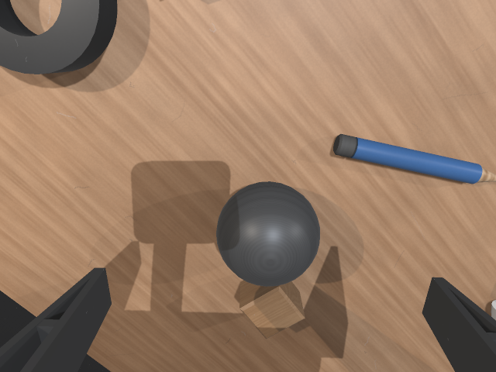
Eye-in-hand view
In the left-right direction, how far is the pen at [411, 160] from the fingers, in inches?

2.7 in right, approximately.

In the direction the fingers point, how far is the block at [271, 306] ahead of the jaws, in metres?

About 0.051 m along the axis.

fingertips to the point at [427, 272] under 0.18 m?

yes

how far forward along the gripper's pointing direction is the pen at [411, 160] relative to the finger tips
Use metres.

0.070 m ahead.

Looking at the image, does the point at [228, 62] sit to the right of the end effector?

no

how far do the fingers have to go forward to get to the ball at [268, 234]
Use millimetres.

Around 33 mm to go.

